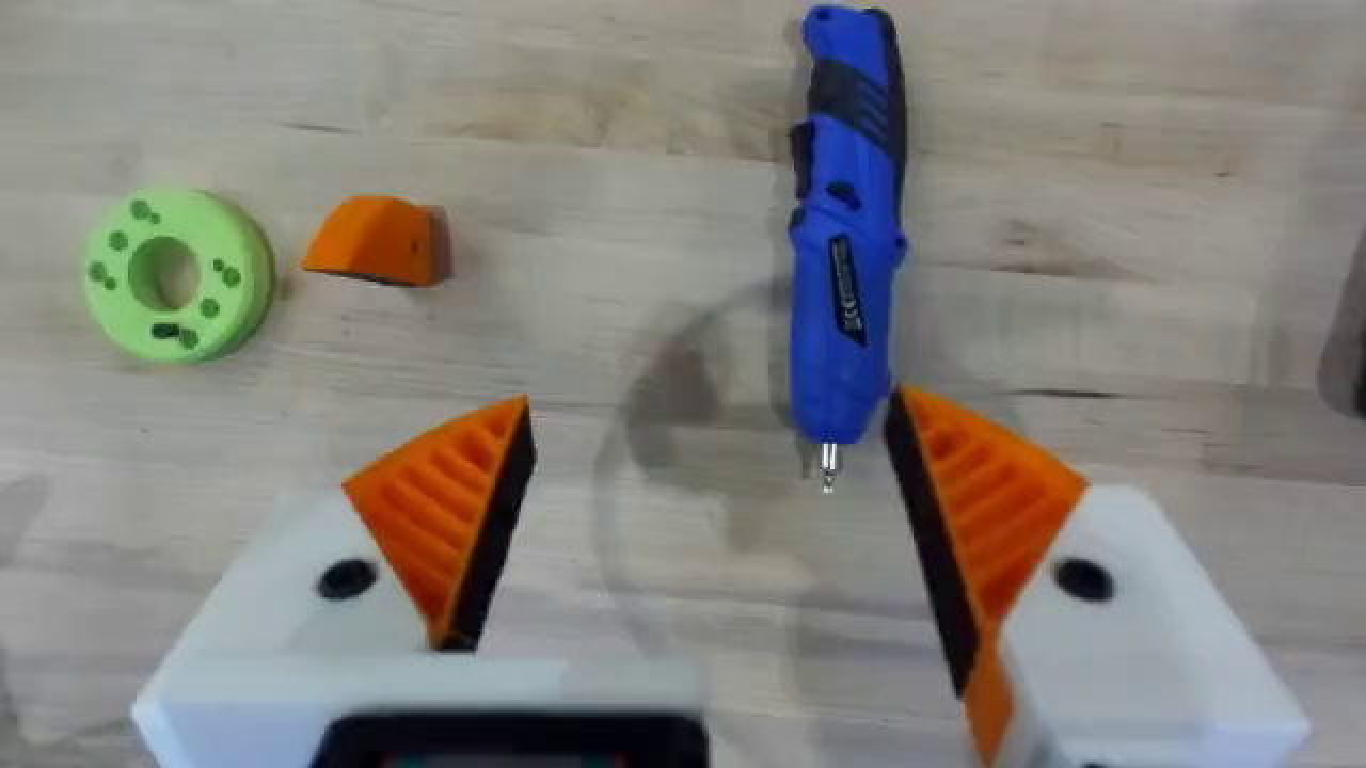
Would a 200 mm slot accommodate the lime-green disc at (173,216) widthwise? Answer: Yes.
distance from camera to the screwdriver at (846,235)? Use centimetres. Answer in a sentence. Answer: Along the camera's viewing axis, the screwdriver at (846,235) is 35.4 cm out.
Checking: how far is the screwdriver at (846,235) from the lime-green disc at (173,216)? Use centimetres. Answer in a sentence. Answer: The 3D distance between the screwdriver at (846,235) and the lime-green disc at (173,216) comes to 33.3 cm.
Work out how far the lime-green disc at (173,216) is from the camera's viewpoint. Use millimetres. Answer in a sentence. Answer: The distance between the lens and the lime-green disc at (173,216) is 392 mm.
